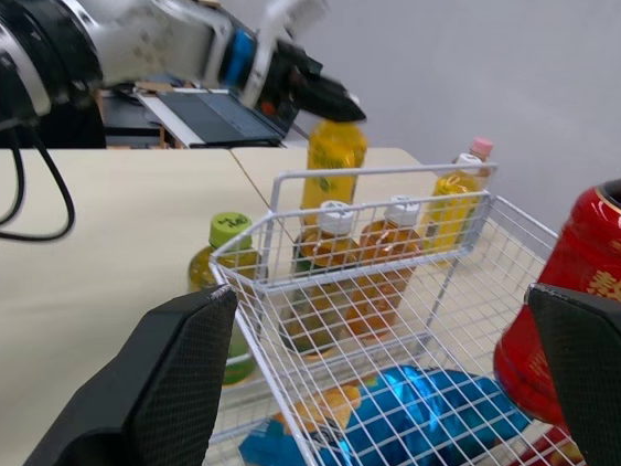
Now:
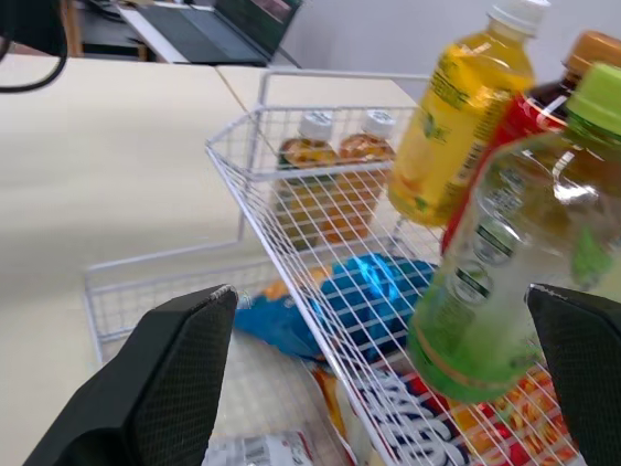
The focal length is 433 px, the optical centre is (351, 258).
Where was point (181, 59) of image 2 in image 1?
[197, 140]
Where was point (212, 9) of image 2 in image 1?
[228, 91]
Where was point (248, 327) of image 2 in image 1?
[262, 460]
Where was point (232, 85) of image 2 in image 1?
[246, 169]
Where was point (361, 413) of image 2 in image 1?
out of view
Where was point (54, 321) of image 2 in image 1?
hidden
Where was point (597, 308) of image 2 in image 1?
on the gripper
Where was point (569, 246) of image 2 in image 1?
out of view
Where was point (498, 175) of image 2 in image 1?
hidden
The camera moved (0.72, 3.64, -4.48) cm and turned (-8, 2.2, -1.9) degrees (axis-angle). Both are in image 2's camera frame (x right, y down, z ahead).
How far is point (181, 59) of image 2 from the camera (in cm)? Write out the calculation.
In image 1: (197, 140)
Lens distortion: small
Corrected for the turn = (197, 140) rotated by (8, -2.2, 1.9) degrees = (175, 64)
Shift in x = 175 - 181 = -6 px, too small to triangulate
Estimated depth ≈ 101.4 cm
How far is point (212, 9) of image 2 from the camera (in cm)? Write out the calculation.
In image 1: (228, 91)
Lens distortion: small
Corrected for the turn = (228, 91) rotated by (8, -2.2, 1.9) degrees = (208, 10)
Shift in x = 208 - 212 = -4 px, too small to triangulate
Estimated depth ≈ 128.8 cm
